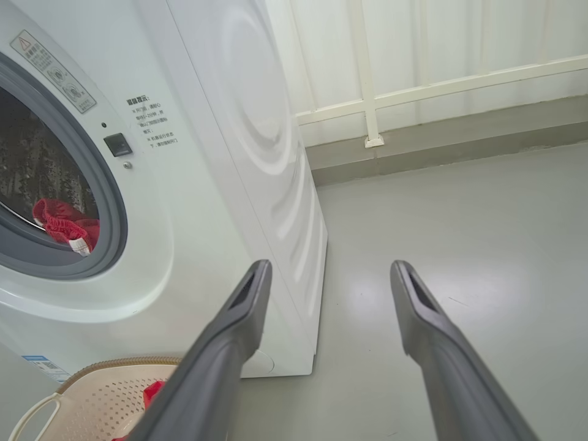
The estimated depth of the spot at pixel (93, 260) from the camera is 17.3 inches.
Straight-line distance, the spot at pixel (93, 260) to the spot at pixel (19, 158): 9.5 inches.
Looking through the camera, the spot at pixel (19, 158) is about 20.5 inches away.
The camera's distance to the spot at pixel (468, 96) comes out to 46.9 inches.
